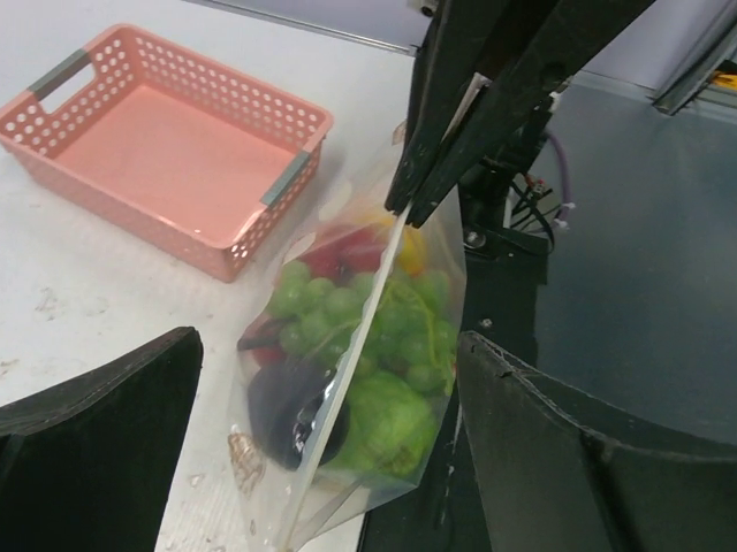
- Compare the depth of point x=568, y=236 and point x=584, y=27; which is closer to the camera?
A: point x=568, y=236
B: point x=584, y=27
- B
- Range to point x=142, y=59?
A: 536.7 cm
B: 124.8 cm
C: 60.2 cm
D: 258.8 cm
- C
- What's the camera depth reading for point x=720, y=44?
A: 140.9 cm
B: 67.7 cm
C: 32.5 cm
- B
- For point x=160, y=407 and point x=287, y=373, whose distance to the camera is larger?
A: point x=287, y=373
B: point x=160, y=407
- A
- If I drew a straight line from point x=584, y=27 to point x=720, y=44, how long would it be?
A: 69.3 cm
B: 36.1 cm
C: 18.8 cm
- A
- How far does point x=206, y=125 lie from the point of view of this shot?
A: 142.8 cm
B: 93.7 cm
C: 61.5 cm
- C
